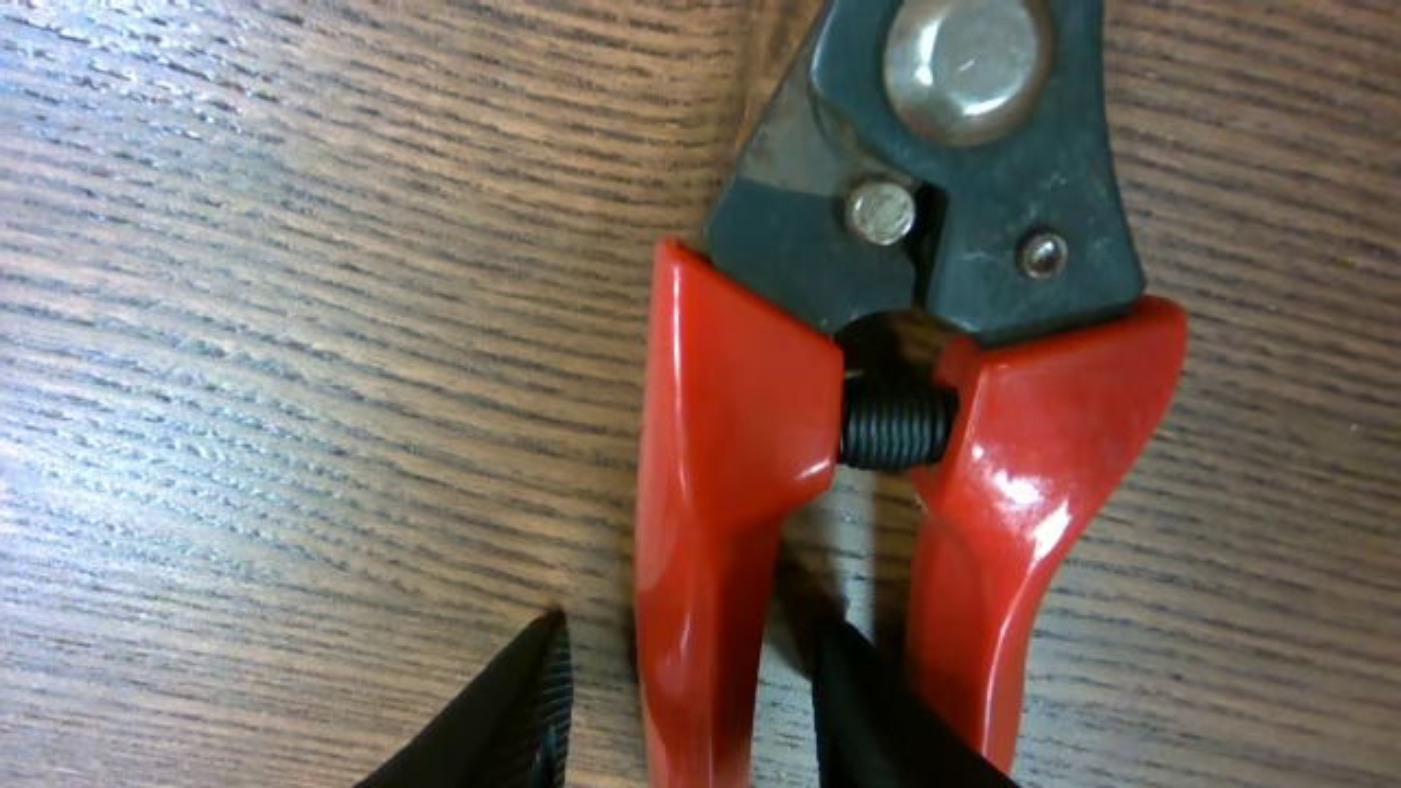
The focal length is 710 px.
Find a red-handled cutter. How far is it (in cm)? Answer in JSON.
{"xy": [922, 195], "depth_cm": 6.4}
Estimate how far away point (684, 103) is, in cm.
7.1
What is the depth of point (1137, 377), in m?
0.067
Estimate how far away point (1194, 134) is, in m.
0.073
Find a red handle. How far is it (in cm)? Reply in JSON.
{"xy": [1062, 395], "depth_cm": 6.7}
